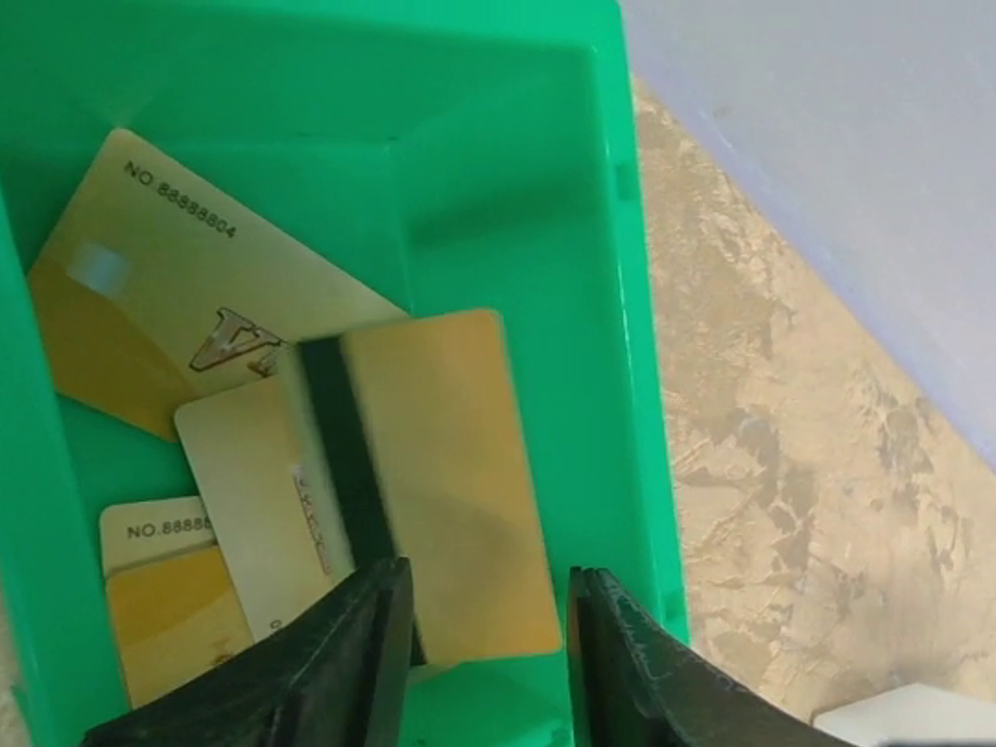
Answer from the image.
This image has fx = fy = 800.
<question>Relative to my gripper, is the tan-gold credit card near (x=177, y=286) on the left or the right?
a: left b: right</question>
<answer>a: left</answer>
<question>what's the forward distance to the tan-gold credit card near (x=177, y=286) from the fingertips along the gripper's axis
a: 0.054 m b: 0.034 m c: 0.085 m d: 0.022 m</question>
<answer>a: 0.054 m</answer>
